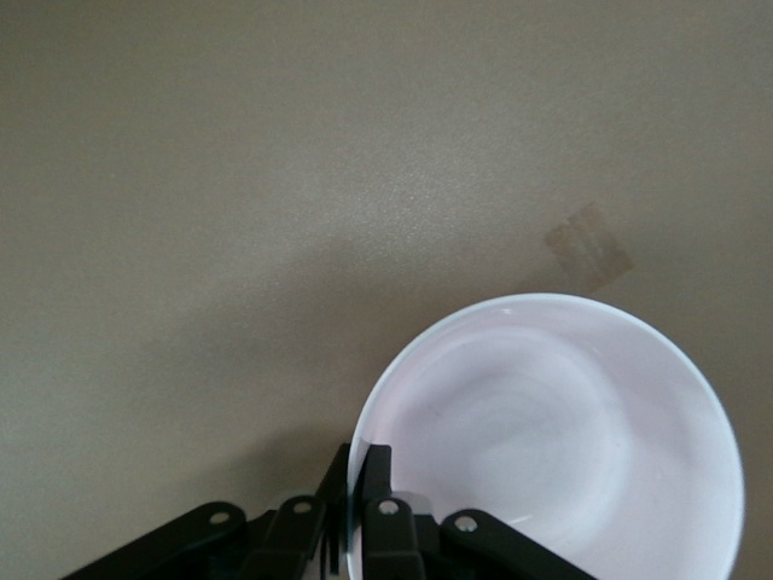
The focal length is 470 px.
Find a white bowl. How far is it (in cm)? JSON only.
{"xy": [546, 411], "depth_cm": 17.3}
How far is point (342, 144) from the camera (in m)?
0.164
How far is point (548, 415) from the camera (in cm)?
17.3
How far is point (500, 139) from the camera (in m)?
0.163
